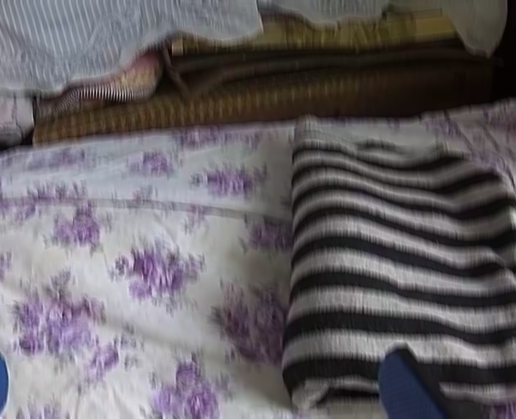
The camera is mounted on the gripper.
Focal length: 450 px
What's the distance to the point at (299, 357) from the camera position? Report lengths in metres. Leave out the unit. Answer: 0.249
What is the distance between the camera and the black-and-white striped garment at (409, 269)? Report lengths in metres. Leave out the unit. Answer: 0.285
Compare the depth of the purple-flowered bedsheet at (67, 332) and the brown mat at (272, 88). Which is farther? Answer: brown mat
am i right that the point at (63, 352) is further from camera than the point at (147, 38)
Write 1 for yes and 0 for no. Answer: 0
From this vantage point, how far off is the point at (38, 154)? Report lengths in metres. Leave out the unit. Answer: 0.453
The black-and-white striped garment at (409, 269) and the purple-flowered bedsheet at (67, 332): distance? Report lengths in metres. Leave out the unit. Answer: 0.241
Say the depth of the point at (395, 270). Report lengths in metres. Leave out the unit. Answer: 0.281
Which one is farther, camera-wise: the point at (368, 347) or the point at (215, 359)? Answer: point at (215, 359)
